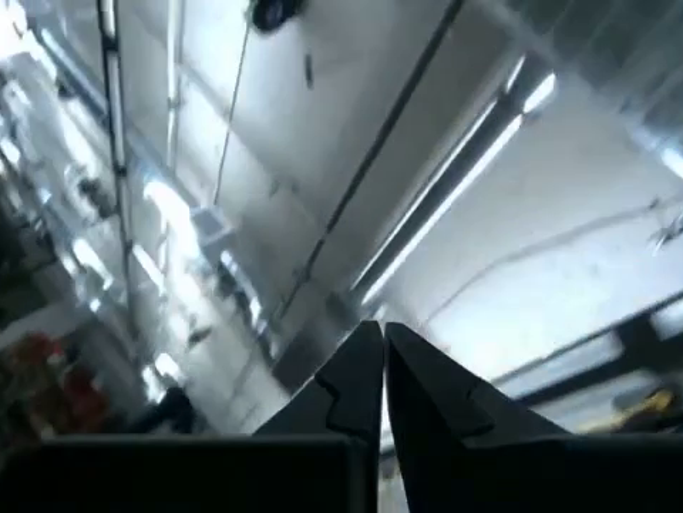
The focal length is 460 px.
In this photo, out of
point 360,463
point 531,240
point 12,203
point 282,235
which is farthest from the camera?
point 12,203

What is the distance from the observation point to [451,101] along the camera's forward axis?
1.357 metres

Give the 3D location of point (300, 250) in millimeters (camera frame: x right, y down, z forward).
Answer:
(-190, -29, 2153)

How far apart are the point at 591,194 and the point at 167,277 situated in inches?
103.24

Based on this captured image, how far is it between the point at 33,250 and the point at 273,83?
2443mm

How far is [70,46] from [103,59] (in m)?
0.327

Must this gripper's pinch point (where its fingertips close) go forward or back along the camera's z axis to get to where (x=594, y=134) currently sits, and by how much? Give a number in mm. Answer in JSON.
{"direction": "forward", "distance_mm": 990}

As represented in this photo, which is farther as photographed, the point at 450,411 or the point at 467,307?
the point at 467,307

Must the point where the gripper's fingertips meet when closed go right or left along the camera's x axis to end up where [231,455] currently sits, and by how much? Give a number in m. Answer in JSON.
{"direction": "left", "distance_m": 0.018}

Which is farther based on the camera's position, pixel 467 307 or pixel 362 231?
pixel 362 231

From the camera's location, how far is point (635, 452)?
3.4 centimetres

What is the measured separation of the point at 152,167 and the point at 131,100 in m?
0.373

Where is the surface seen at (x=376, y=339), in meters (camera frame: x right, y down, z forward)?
(0.007, 0.017, 0.092)

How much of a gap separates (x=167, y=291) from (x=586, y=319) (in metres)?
2.635

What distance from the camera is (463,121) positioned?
4.465ft

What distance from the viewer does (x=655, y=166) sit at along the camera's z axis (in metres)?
1.033

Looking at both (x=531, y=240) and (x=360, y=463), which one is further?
(x=531, y=240)

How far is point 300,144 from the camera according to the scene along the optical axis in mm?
1863

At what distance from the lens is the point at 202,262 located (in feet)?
8.942

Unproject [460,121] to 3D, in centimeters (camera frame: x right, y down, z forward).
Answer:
(35.1, -39.9, 136.8)

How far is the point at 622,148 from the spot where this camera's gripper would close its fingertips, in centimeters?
118.9

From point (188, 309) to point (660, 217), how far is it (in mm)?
2725

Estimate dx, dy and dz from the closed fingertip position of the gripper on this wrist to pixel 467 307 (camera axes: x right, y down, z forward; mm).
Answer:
(434, 159, 1519)

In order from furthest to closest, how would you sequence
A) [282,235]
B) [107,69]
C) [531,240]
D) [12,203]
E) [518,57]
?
[12,203] > [107,69] > [282,235] > [531,240] > [518,57]

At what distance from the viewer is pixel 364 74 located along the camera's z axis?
60.03 inches

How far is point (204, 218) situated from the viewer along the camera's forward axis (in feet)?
8.258

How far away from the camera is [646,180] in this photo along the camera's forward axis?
1.061 metres
